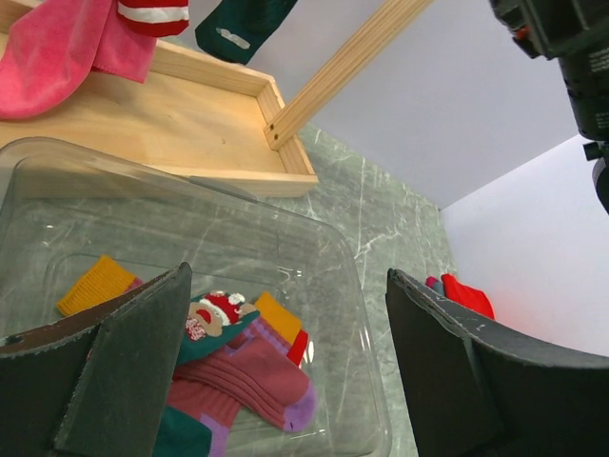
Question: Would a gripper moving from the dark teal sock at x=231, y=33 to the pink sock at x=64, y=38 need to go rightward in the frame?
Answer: no

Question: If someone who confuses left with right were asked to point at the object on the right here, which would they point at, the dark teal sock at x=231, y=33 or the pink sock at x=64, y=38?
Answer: the pink sock

